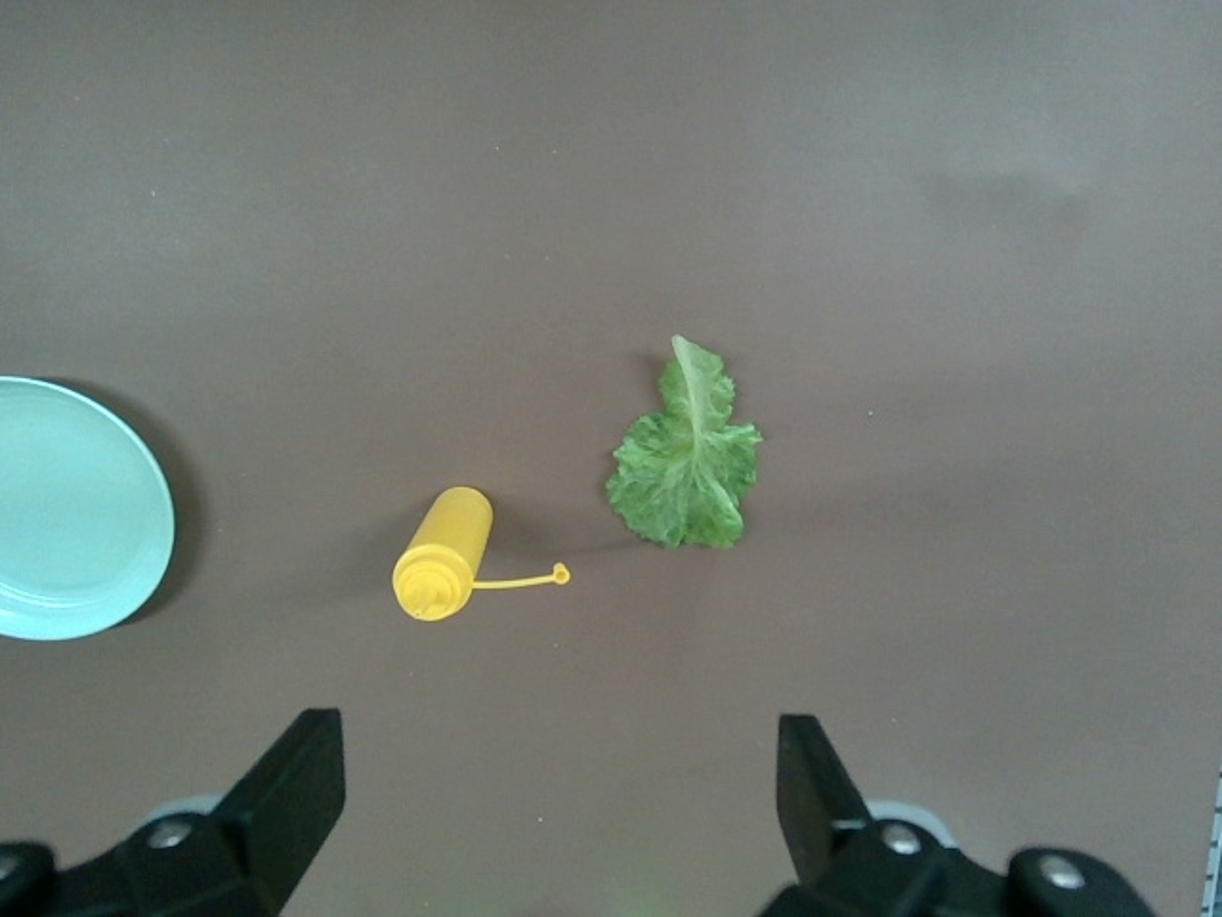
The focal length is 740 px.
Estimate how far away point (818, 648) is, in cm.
63.2
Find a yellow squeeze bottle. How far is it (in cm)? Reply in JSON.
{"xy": [440, 564], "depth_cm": 42.7}
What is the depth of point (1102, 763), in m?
0.684
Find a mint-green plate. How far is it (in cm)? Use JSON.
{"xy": [86, 511], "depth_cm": 54.9}
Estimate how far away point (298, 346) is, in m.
0.538
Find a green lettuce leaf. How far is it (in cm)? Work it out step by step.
Location: (684, 472)
Endpoints: (654, 541), (732, 384)
Apparent size = √((732 - 654)² + (541 - 384)²) = 175 px
Physical size ≈ 13.7 cm
Distance from the camera = focal length × physical size / apparent size = 740 × 13.7 / 175 = 57.9 cm
